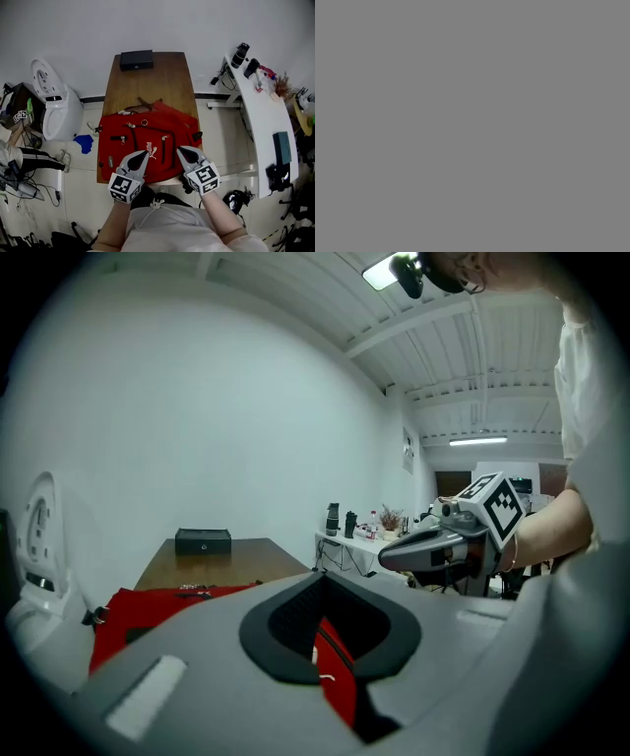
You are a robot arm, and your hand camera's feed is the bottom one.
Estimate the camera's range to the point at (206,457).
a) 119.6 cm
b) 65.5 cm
b)
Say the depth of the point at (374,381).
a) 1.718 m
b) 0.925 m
a)
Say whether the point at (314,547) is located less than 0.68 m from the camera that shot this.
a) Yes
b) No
b)
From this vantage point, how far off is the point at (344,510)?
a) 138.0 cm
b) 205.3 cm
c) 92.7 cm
a)
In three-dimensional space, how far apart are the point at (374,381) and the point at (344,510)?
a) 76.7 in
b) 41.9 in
a)
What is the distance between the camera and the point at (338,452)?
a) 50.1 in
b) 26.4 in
a)
